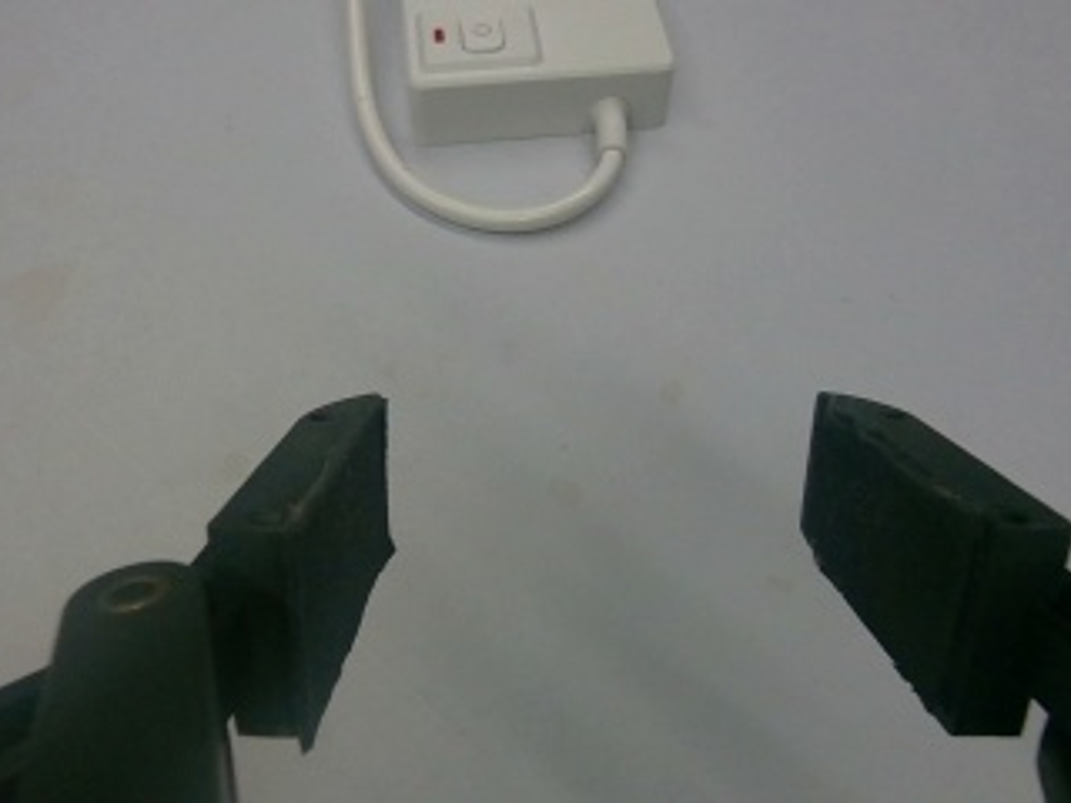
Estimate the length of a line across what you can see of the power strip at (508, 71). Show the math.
True span ≈ 8.2 cm
Endpoints: (409, 71), (671, 71)
Span in the image = 671 - 409 = 262 px
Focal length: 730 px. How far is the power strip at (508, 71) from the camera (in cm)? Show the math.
Depth = focal length · true span / span in the image = 730 · 8.2 / 262 = 22.8 cm
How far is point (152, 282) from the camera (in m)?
0.217
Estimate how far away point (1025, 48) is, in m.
0.275
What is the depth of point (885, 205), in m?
0.238
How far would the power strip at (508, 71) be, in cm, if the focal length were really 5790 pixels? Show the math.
Depth = focal length · true span / span in the image = 5790 · 8.2 / 262 = 181.2 cm
